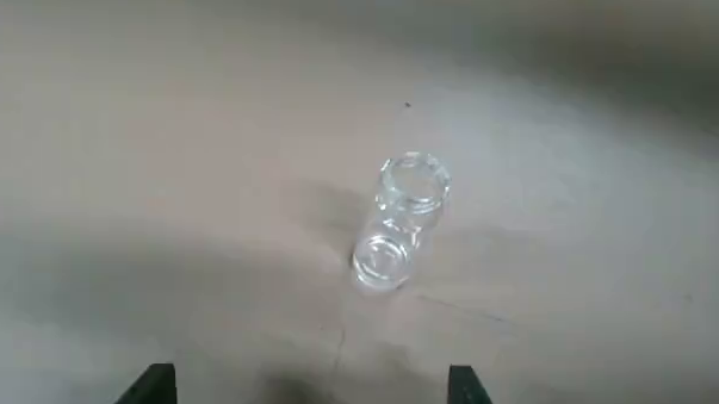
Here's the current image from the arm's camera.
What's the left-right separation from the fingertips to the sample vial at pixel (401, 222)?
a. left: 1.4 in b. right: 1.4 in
b
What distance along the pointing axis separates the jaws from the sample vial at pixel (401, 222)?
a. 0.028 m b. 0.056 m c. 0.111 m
b
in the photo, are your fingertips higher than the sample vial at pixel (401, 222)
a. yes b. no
b
